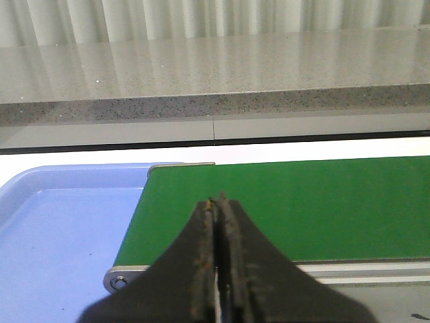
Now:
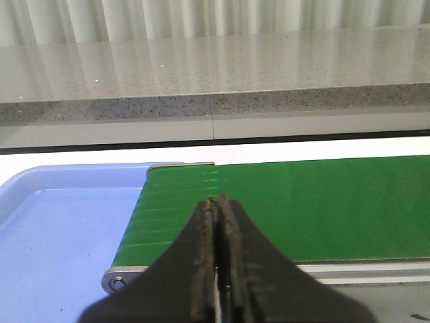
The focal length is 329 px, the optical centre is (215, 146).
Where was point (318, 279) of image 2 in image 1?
[318, 279]
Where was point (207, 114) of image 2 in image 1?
[207, 114]
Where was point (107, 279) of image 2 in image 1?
[109, 278]
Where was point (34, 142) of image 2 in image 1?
[35, 143]
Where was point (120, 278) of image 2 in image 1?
[122, 278]
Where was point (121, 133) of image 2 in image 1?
[122, 133]
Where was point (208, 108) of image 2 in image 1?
[209, 109]
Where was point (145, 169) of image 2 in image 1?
[146, 169]
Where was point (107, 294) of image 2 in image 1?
[108, 293]
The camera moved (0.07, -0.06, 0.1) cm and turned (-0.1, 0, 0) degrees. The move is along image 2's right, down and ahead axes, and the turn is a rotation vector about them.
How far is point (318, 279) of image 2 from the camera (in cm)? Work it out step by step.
In image 1: (318, 279)
Lens distortion: small
With the camera's turn undone = (318, 279) rotated by (0.1, 0, 0) degrees = (318, 278)
Disparity in y = 278 − 279 = -1 px, too small to triangulate
Estimated depth ≈ 24.6 cm
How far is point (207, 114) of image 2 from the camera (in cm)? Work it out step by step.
In image 1: (207, 114)
Lens distortion: small
With the camera's turn undone = (207, 114) rotated by (0.1, 0, 0) degrees = (207, 113)
Disparity in y = 113 − 114 = -1 px, too small to triangulate
Estimated depth ≈ 55.0 cm
